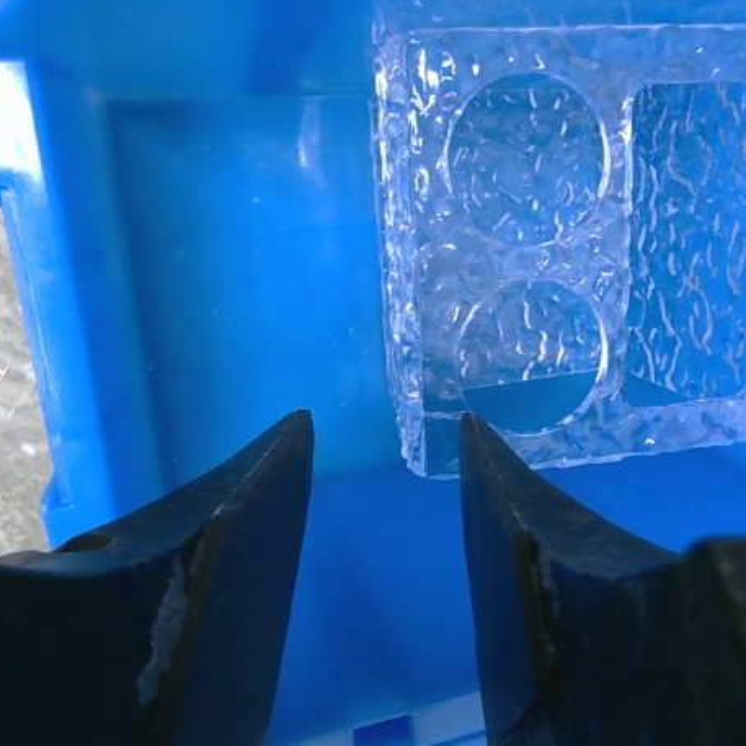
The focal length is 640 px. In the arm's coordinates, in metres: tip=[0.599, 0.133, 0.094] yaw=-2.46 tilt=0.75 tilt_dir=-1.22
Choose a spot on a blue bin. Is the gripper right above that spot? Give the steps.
Blue bin: pixel (167, 116)
Spot straight below the gripper: (330, 370)
Gap right in the image ≈ -0.048 m
Gap up in the image ≈ 0.080 m
Image right, in the arm's axes = (cos(yaw), sin(yaw)) = (cos(-2.46), sin(-2.46)) = (-0.777, -0.630)
Image up, in the arm's axes = (-sin(yaw), cos(yaw)) = (0.630, -0.777)
Move = gap right * image right + gap up * image up = -0.048 * (-0.777, -0.630) + 0.080 * (0.630, -0.777) = (0.088, -0.032) m
Target = tip + move = (0.599, 0.133) + (0.088, -0.032) = (0.687, 0.101) m
Length of the move = sqrt(0.088^2 + (-0.032)^2) = 0.094 m
Lined up (within 0.02 m)? 0.094 >= 0.02, so no
